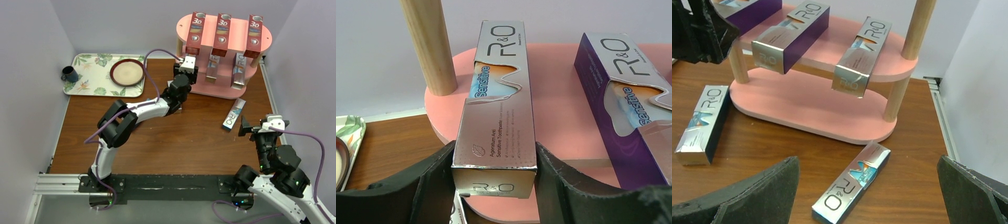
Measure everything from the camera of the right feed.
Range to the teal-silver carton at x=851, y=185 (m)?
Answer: 0.423
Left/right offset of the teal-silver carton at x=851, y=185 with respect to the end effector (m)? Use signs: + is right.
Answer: -0.032
